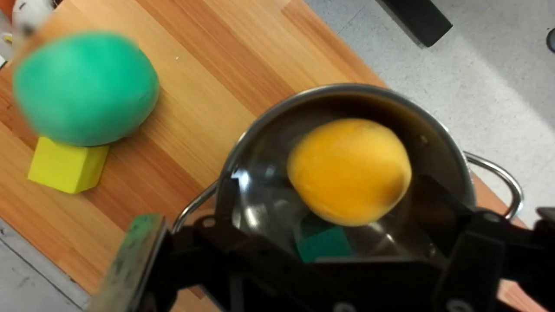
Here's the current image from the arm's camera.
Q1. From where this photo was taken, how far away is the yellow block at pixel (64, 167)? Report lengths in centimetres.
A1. About 18.8 centimetres.

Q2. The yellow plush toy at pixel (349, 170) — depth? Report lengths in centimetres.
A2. About 16.4 centimetres.

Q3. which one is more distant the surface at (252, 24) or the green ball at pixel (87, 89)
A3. The surface at (252, 24).

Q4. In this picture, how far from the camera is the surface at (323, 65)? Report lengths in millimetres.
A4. About 215 millimetres.

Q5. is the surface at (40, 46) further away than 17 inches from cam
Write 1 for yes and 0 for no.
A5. 0

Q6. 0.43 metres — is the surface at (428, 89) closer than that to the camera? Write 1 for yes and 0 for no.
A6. 0

